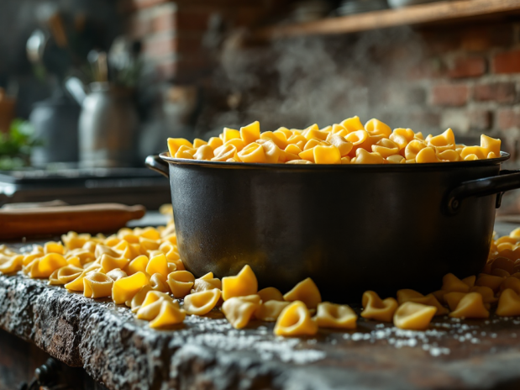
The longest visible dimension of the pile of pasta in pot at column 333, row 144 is 27.3 cm.
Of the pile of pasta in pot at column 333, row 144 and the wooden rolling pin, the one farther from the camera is the wooden rolling pin.
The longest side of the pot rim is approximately 26.8 cm.
